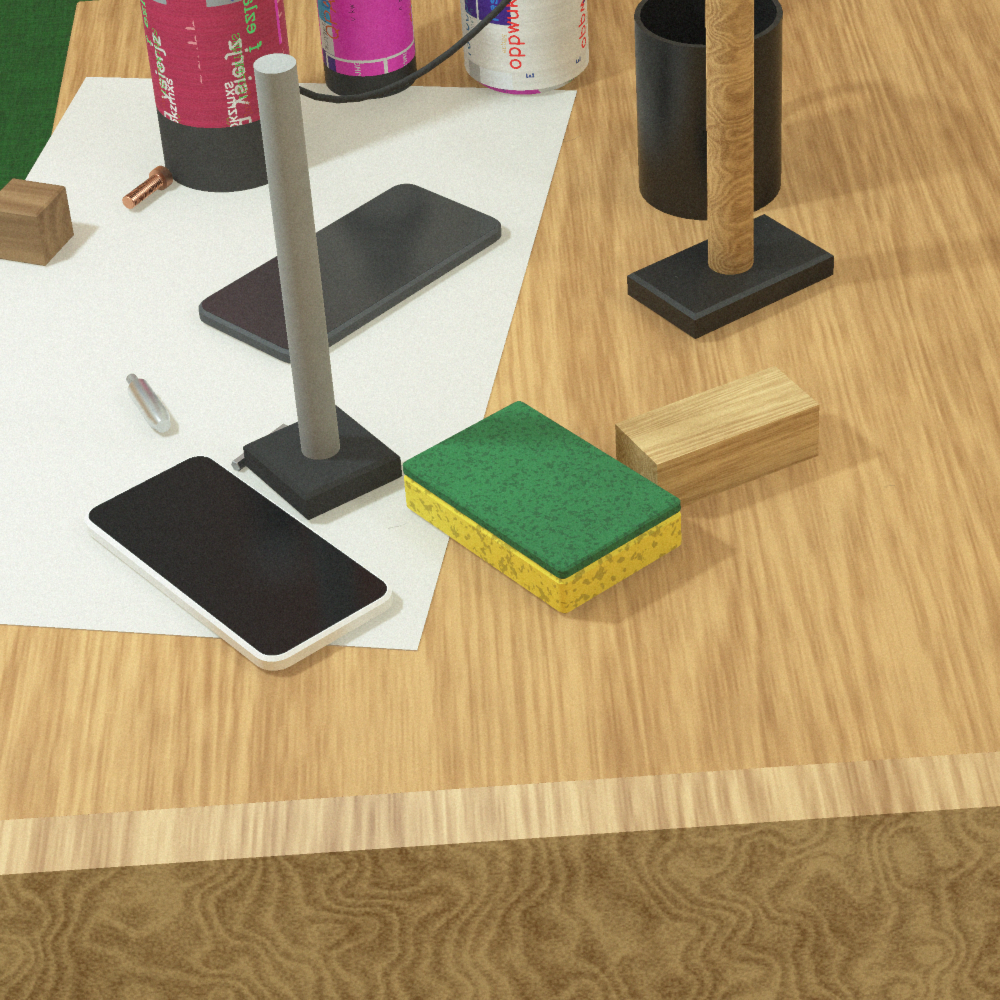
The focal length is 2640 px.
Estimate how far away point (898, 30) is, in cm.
155.1
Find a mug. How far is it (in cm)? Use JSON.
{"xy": [685, 107], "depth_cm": 135.4}
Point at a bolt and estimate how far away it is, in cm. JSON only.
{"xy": [149, 186], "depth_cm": 143.5}
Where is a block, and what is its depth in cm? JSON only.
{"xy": [722, 436], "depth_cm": 118.7}
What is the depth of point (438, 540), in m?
1.184
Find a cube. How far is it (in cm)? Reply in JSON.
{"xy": [33, 221], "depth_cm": 137.4}
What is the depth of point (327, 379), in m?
1.191
